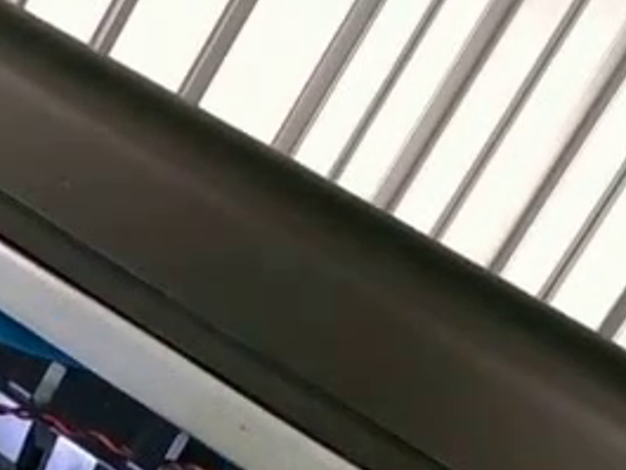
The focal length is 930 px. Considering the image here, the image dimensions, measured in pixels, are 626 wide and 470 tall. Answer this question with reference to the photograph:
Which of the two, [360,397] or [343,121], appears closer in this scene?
[360,397]

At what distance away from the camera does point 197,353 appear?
158 mm

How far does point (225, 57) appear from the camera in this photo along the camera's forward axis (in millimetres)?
341

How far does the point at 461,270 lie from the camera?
0.531 feet

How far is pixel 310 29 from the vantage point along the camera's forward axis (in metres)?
0.338

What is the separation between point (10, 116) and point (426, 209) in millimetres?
189

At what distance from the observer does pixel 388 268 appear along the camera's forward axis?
15.8 centimetres

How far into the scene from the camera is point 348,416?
0.506 ft

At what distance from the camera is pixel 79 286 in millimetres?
162

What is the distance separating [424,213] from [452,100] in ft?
0.128

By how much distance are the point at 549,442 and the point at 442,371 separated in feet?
0.064

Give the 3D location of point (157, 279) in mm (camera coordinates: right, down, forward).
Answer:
(-27, 8, 158)

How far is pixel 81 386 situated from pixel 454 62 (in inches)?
6.95

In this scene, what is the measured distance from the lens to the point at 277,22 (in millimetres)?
340

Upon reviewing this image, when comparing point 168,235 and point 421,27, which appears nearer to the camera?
point 168,235

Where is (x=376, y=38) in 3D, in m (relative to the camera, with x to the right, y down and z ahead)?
(0.020, -0.067, 0.336)

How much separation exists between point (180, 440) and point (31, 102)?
0.094m

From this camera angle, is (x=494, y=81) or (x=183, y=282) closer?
(x=183, y=282)

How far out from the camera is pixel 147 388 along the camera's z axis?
6.24 inches

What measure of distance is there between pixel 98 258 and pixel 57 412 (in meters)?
0.079

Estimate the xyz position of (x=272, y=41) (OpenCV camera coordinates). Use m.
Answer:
(-0.015, -0.068, 0.339)
